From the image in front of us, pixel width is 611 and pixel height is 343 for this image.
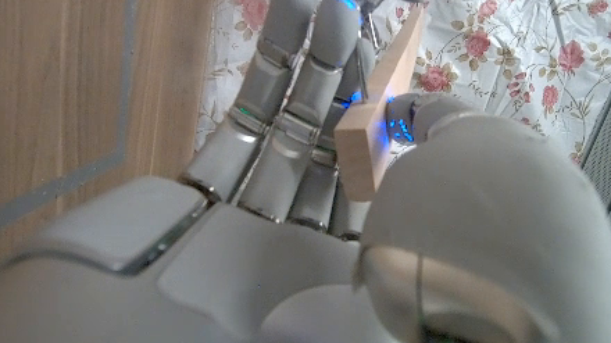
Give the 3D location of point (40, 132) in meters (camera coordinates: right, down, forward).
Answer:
(-0.214, -0.030, 0.273)

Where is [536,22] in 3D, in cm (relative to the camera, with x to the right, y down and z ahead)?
(48.2, -28.6, 58.6)

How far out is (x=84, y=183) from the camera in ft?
1.12

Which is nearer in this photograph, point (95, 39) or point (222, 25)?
point (95, 39)

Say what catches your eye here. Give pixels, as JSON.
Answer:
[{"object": "stick", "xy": [383, 100]}]

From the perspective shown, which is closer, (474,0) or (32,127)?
(32,127)

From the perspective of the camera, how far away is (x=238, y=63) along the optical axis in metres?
0.64

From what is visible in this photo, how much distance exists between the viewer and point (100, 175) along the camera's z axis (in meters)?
0.37

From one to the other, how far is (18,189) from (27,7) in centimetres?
12.8

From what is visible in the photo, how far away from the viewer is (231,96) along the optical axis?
0.65 metres

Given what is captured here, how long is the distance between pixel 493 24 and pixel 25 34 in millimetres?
701

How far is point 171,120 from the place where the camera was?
51.2 centimetres

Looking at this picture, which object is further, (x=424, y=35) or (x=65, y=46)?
(x=424, y=35)

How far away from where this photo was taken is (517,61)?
59.9 centimetres

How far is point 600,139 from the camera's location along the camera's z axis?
1302 millimetres

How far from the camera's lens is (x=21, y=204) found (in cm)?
27.3

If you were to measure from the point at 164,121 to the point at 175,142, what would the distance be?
6.9 centimetres

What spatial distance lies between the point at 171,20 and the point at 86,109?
0.597 ft
